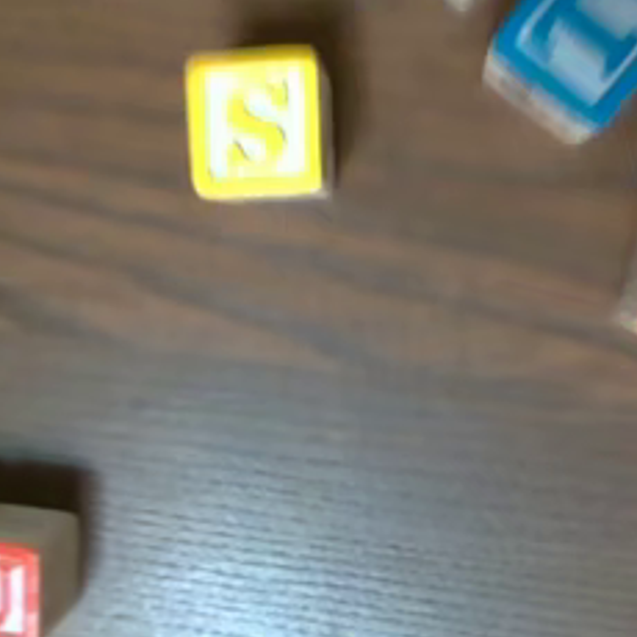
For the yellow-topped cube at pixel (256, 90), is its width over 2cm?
Yes.
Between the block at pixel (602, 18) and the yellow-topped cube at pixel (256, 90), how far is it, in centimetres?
Around 7.4cm.
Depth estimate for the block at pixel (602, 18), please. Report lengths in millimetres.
Around 186mm.
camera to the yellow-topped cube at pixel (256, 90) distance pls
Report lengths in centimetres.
Around 20.2cm.
